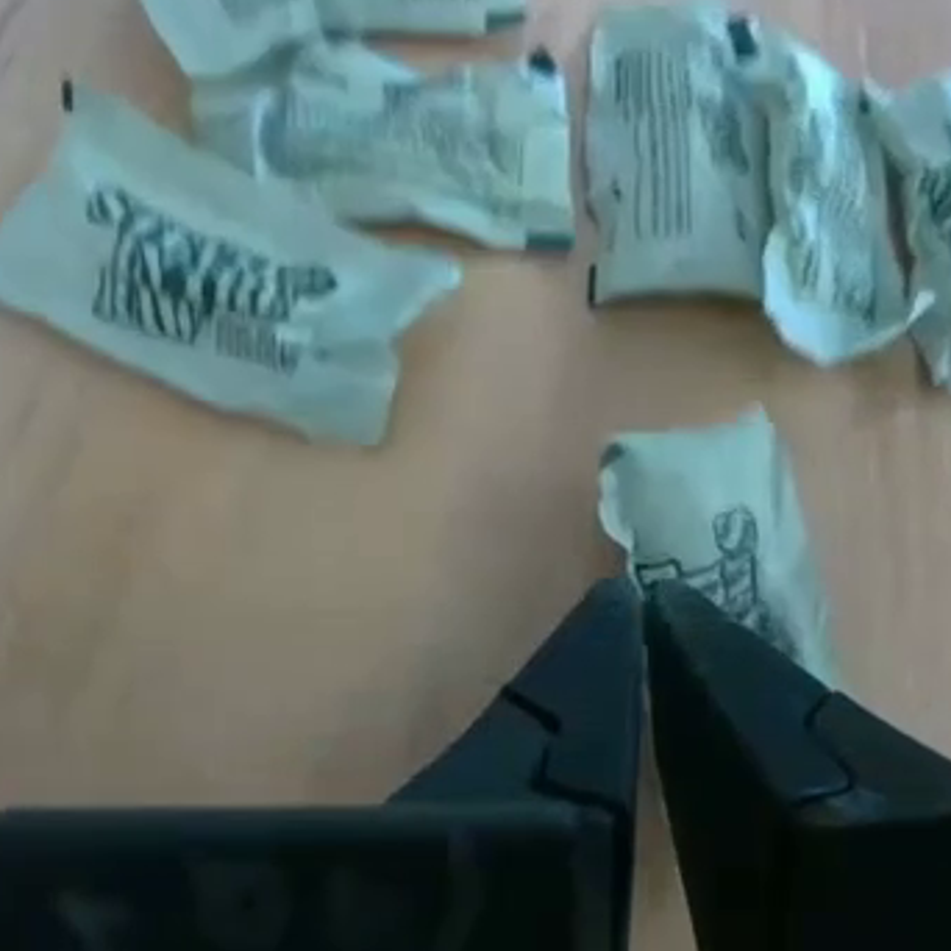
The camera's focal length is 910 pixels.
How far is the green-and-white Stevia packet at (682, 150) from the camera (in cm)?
13.3
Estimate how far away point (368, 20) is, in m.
0.14
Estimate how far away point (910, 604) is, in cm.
12.0
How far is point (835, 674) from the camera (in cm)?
11.5
